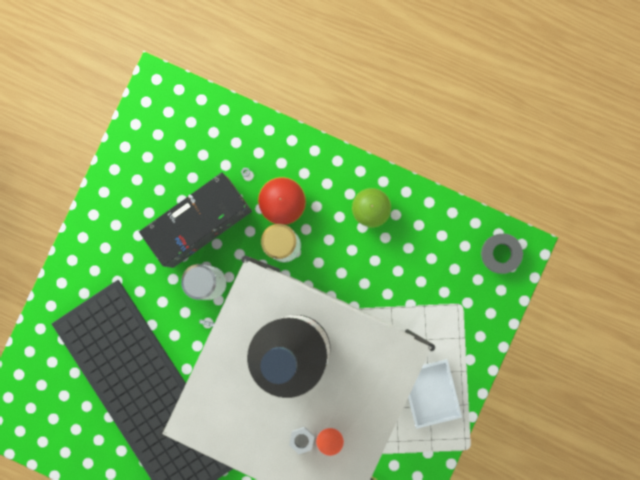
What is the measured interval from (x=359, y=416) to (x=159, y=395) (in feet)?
1.955

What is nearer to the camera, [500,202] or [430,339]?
[430,339]

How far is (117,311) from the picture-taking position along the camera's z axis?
1.709 meters

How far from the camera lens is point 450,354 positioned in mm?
1702

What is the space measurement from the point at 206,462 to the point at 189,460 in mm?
27

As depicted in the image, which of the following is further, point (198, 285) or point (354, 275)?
point (354, 275)

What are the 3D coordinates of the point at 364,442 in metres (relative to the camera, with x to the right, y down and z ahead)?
(0.050, 0.227, 1.184)

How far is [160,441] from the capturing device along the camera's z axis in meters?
1.695

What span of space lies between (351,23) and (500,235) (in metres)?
0.965

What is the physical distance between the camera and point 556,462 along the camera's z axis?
2.418 metres

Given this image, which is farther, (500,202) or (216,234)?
(500,202)

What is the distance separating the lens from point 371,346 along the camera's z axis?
1.189m

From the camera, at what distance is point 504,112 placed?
2464 millimetres

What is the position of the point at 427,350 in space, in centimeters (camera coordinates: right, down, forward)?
(12.1, 12.4, 118.7)

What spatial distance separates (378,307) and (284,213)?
21.9 centimetres

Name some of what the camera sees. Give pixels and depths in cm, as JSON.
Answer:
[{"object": "ball", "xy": [330, 441], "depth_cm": 115.5}, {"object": "keyboard", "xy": [133, 381], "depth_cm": 169.9}]

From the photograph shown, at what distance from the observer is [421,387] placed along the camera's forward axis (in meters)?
1.698

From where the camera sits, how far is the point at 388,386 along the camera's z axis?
46.70 inches
